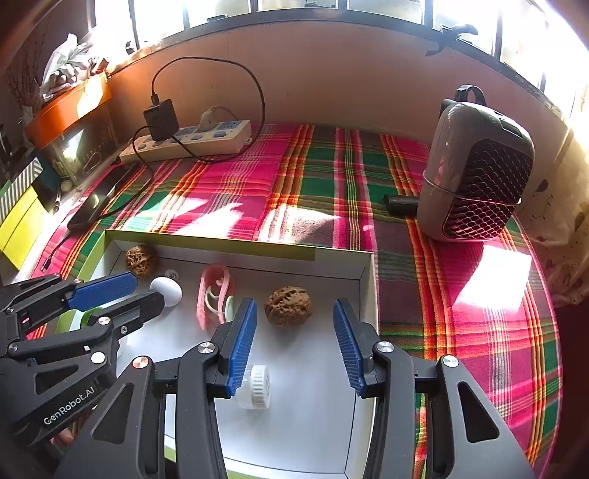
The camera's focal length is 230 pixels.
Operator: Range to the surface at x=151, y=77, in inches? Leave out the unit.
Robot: 12
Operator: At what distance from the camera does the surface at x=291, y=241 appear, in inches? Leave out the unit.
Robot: 8
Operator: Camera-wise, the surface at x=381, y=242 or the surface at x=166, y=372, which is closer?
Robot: surface at x=166, y=372
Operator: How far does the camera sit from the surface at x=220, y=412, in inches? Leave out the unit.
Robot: 4
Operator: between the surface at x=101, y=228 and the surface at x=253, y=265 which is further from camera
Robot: surface at x=101, y=228
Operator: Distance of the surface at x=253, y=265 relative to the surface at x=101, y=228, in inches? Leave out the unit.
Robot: 9
